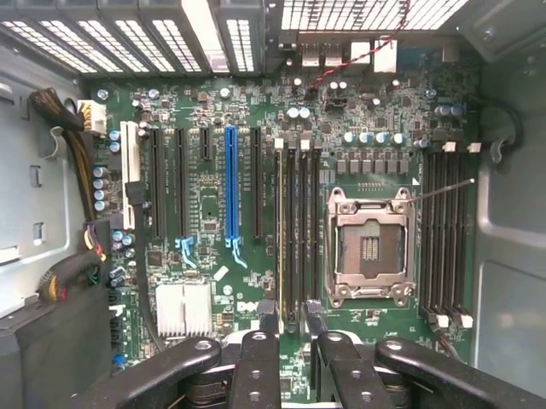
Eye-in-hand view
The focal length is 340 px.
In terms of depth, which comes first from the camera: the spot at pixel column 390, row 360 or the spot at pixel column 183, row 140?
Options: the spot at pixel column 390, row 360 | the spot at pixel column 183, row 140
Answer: the spot at pixel column 390, row 360
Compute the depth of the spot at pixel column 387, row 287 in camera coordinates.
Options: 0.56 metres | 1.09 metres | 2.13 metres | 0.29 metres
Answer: 0.29 metres
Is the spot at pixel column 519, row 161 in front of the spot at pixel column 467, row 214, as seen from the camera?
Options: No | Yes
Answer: Yes
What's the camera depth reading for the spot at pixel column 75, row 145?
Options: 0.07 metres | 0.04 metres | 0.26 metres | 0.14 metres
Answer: 0.26 metres
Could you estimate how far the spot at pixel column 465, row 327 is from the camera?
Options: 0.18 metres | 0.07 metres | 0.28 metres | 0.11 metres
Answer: 0.28 metres
